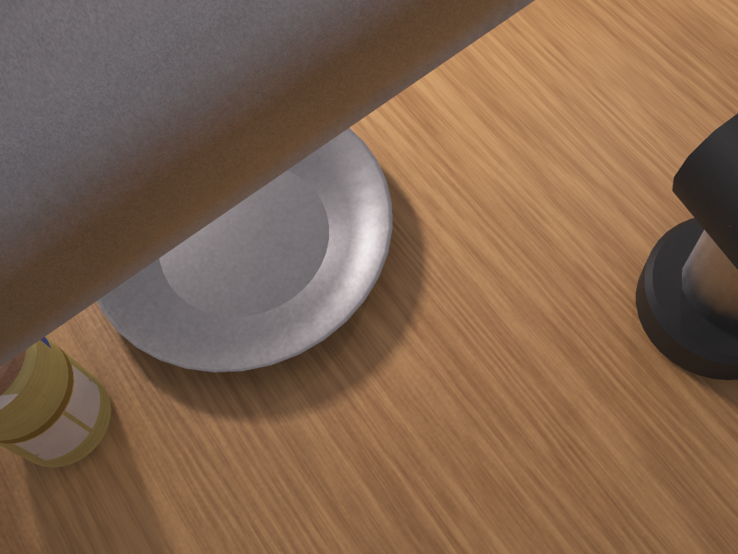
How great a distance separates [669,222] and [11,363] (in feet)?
1.37

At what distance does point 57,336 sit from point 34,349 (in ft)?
0.44

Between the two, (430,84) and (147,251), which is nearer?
(147,251)

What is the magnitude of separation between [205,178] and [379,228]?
440mm

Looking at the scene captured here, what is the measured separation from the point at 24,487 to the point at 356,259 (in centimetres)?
25.5

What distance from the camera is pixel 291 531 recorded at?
50.9 centimetres

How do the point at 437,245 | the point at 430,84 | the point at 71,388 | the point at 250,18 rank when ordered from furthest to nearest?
the point at 430,84, the point at 437,245, the point at 71,388, the point at 250,18

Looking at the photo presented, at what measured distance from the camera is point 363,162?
1.938ft

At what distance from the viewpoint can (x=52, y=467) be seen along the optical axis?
539 millimetres

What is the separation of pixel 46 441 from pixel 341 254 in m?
0.22

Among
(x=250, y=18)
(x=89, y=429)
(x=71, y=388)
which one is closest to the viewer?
(x=250, y=18)

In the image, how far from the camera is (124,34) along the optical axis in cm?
11.4

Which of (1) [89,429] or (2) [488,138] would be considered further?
(2) [488,138]

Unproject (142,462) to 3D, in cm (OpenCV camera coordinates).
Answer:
(-14.2, 11.7, 53.5)

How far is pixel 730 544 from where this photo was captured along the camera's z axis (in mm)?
484

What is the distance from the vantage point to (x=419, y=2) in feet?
0.40

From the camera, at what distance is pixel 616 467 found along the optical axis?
0.51 meters

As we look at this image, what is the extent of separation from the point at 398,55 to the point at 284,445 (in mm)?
431

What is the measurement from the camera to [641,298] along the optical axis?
1.744ft

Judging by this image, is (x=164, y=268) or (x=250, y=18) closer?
(x=250, y=18)

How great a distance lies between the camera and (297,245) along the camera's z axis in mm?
586

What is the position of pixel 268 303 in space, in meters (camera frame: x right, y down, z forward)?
(-0.067, 0.018, 0.569)

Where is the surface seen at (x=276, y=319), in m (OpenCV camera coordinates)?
(-0.061, 0.028, 0.560)
